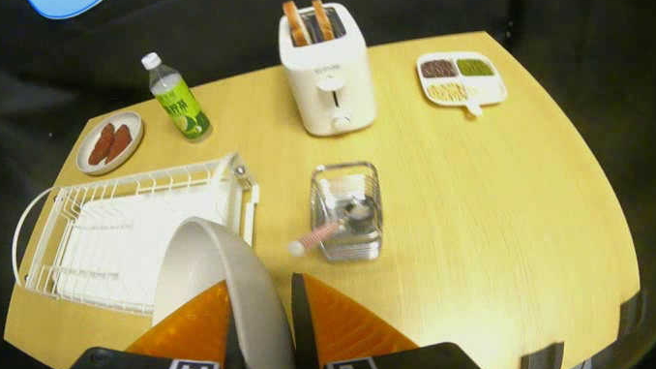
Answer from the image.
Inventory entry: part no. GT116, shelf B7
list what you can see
A toaster with bread, a bottle, a plate of reddish-brown food, a white dish rack, a metal wire basket, a divided tray of food and a white dish at the gripper, on a wooden table.
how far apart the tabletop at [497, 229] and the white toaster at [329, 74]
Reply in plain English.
They're about 325 millimeters apart.
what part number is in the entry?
GT116
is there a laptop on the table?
No, there's no laptop on the table.
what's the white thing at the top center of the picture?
a toaster
